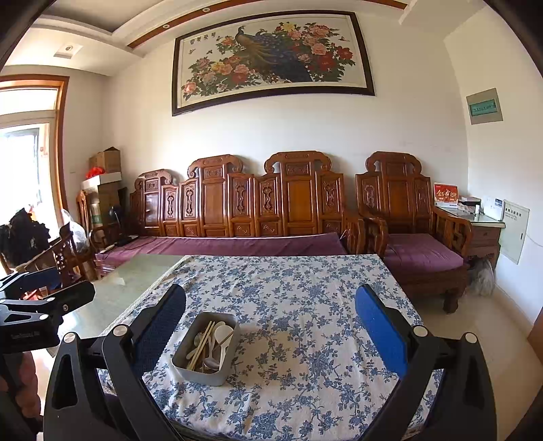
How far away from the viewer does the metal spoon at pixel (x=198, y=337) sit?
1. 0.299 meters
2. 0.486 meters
2.

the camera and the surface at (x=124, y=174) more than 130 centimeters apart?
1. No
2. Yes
2.

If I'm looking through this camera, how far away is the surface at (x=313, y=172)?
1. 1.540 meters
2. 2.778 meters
1.

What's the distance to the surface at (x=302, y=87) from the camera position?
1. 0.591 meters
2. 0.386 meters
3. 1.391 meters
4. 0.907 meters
3.

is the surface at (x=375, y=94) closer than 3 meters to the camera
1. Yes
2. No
1.

